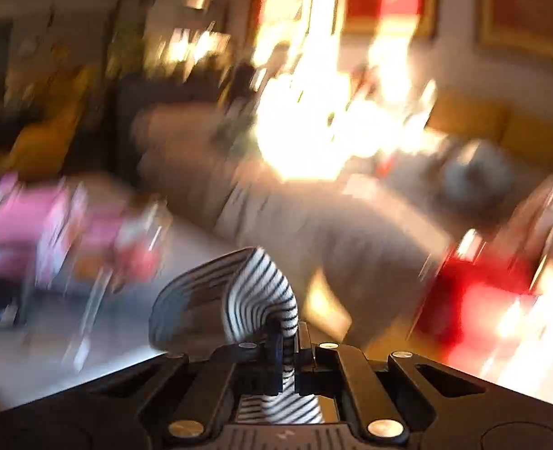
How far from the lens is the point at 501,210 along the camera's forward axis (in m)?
1.088

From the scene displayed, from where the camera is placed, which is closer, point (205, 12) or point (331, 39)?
point (331, 39)

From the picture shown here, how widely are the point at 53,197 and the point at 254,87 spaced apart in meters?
1.903

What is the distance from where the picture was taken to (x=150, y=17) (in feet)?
8.065

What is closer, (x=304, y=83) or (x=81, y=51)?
(x=304, y=83)

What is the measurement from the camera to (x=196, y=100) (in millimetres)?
2483

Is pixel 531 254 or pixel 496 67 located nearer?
pixel 531 254

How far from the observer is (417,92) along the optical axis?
151.5 cm

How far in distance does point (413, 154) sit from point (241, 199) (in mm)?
787

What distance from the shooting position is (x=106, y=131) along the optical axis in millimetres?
2259

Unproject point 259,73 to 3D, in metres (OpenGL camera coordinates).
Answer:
(-0.126, 1.116, -2.314)

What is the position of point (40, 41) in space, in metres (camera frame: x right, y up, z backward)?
(-2.375, 1.903, -2.408)

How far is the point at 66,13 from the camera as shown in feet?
7.934

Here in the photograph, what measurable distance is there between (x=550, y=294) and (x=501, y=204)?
0.622 m

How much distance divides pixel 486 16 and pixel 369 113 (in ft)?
2.758

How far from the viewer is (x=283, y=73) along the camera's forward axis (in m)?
2.246

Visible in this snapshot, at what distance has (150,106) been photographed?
7.404 feet
